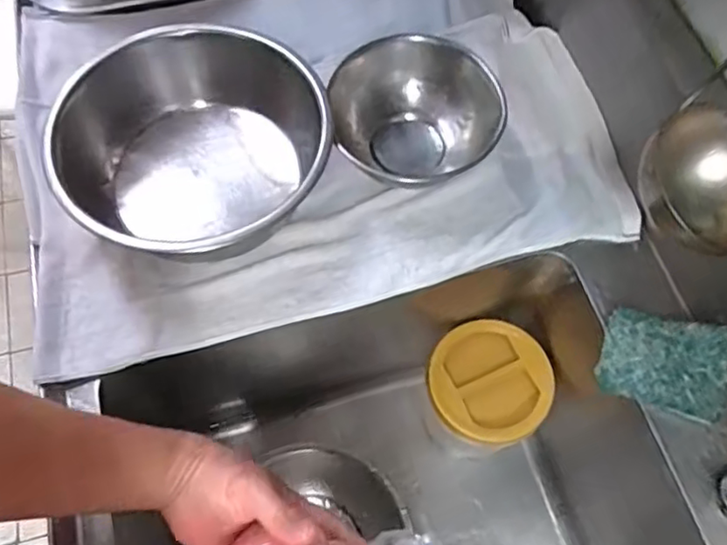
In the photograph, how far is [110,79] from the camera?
0.63 metres

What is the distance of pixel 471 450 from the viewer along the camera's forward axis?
2.738 feet

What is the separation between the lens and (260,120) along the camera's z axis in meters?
0.67

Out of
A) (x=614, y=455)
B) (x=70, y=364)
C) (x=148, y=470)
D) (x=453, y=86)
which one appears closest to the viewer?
(x=148, y=470)

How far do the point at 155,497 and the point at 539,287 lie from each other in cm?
42.8

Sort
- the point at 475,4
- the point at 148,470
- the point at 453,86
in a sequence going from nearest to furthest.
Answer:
the point at 148,470 < the point at 453,86 < the point at 475,4

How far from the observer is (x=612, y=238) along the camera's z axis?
62.3 centimetres

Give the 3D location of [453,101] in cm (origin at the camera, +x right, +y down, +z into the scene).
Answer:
(9.5, -17.9, 65.7)

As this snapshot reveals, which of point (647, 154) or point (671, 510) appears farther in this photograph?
point (671, 510)

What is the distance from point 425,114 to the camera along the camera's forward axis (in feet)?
2.17

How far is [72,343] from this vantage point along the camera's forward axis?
56.5cm

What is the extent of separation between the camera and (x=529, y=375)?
0.72 metres

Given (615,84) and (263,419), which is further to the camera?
(263,419)

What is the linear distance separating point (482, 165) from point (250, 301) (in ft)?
0.88

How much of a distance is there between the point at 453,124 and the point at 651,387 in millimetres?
319

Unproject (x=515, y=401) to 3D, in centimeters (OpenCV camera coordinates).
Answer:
(17.3, 14.7, 71.5)

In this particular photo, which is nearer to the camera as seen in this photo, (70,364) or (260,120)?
(70,364)

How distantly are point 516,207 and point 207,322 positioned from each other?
0.32 metres

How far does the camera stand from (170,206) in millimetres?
645

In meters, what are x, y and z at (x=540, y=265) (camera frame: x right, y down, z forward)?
(0.182, -0.008, 0.646)

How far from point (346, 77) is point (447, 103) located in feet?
0.37

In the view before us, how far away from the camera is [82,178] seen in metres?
0.60

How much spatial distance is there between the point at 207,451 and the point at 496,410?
361 millimetres
